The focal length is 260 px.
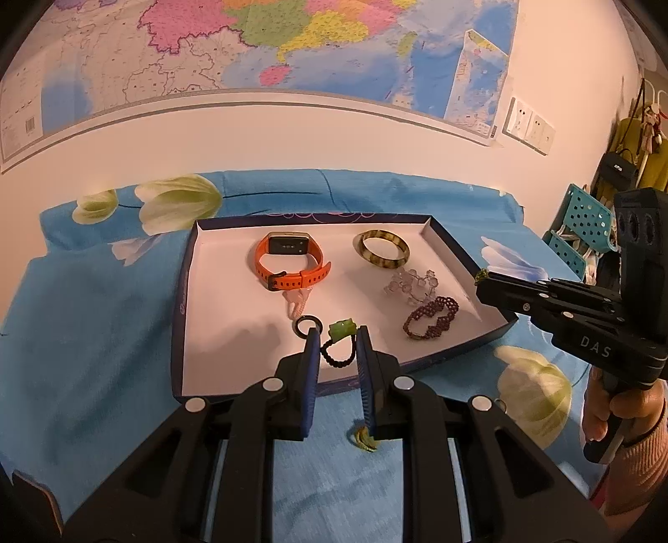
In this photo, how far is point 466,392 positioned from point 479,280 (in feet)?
0.319

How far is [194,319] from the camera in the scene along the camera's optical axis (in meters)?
0.184

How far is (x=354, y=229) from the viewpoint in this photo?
0.304 m

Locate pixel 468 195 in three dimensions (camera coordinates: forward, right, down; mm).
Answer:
(453, 267, -149)

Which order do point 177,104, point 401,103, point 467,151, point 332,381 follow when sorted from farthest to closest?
point 467,151, point 401,103, point 177,104, point 332,381

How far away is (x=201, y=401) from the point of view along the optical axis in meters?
0.067

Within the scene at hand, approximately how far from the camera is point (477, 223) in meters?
0.420

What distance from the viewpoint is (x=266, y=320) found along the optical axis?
0.200 metres

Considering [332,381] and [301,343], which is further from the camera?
[301,343]

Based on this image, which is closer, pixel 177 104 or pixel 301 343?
pixel 301 343

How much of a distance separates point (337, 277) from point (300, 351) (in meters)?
0.089

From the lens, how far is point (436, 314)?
236mm

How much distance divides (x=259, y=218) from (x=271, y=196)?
77mm

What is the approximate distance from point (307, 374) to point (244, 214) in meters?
0.286

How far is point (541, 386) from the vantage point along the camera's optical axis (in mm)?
182

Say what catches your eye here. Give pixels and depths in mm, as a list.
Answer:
- green stone (341,330): 129 mm

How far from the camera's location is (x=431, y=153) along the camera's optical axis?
15.43 inches

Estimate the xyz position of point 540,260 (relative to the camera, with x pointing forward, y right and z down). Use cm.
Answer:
(37.6, 39.0, -1.8)
